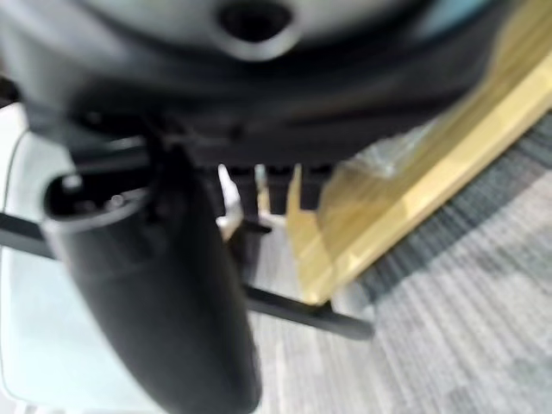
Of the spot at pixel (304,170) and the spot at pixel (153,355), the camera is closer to the spot at pixel (153,355).
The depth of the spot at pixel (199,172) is 6.7 cm.
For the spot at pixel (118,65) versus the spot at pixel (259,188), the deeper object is the spot at pixel (259,188).
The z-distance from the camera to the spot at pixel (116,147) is 5.5 cm.
